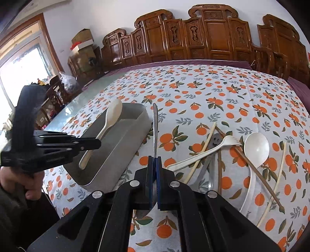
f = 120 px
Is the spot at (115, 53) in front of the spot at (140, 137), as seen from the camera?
no
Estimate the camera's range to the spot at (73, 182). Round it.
22 centimeters
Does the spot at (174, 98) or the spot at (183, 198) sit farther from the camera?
the spot at (174, 98)
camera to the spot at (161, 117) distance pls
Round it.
30 centimeters
